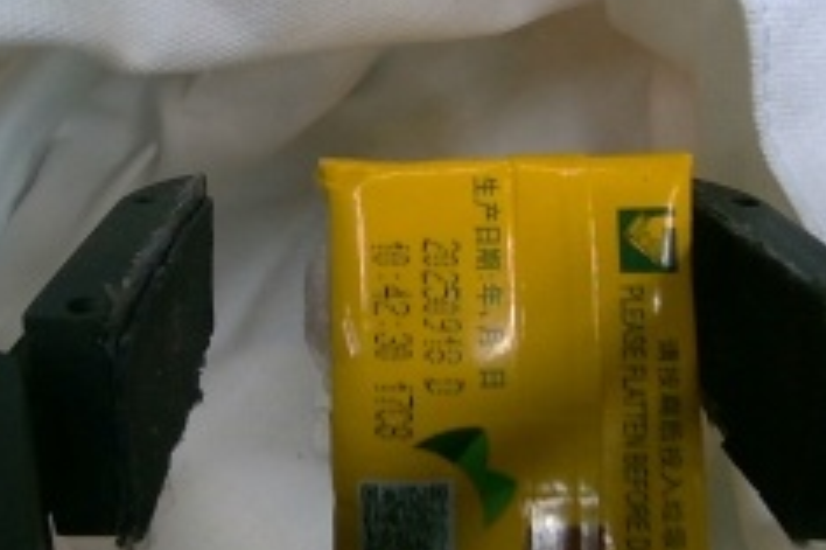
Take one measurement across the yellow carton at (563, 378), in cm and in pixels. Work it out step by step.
Real span ~ 3.5 cm
Edge pixels: (334, 386), (694, 374)
Span in pixels = sqrt((694 - 334)**2 + (386 - 374)**2) = 360 px
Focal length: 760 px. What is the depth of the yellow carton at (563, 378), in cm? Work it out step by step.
Depth = focal length * real span / span in pixels = 760 * 3.5 / 360 = 7.4 cm
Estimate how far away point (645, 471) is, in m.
0.079
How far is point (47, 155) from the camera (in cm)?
17.5
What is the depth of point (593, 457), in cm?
7.8
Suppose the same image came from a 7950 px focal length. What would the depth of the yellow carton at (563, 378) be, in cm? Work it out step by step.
Depth = focal length * real span / span in pixels = 7950 * 3.5 / 360 = 77.3 cm
